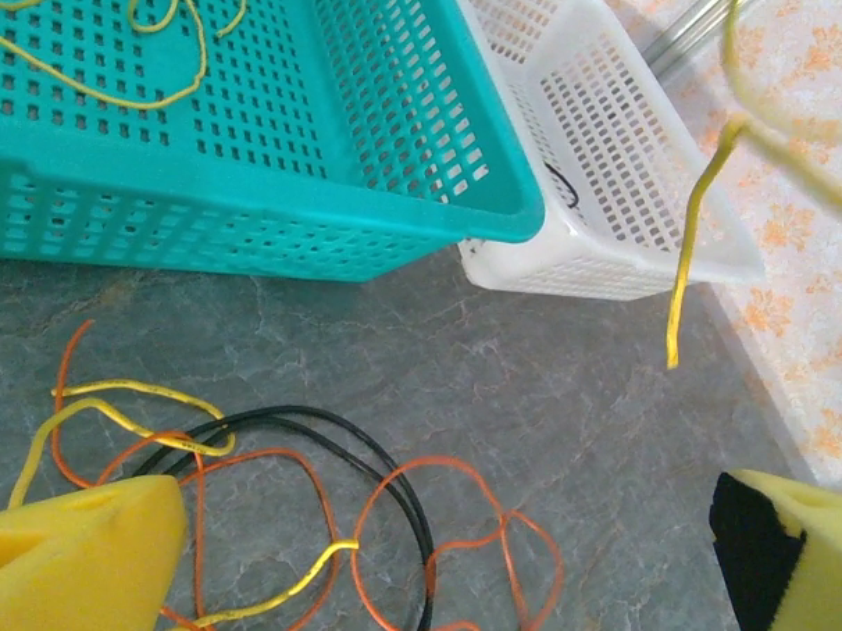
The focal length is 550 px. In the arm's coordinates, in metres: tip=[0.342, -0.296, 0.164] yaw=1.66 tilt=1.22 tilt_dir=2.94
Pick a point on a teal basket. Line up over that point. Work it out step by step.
Teal basket: at (343, 145)
Going straight down, the gripper lands at: (186, 613)
Error right in the image ≈ 0.018 m
Error up in the image ≈ 0.262 m
Image right, in the arm's axes = (cos(yaw), sin(yaw)) = (cos(1.66), sin(1.66)) = (-0.089, 0.996)
Image up, in the arm's axes = (-sin(yaw), cos(yaw)) = (-0.996, -0.089)
Move = error right × image right + error up × image up = 0.018 × (-0.089, 0.996) + 0.262 × (-0.996, -0.089) = (-0.263, -0.005) m
Target = tip + move = (0.342, -0.296) + (-0.263, -0.005) = (0.079, -0.301) m
Length of the move = √((-0.263)² + (-0.005)²) = 0.263 m
Lined up before the move (within 0.02 m)? 0.263 ≥ 0.02, so no
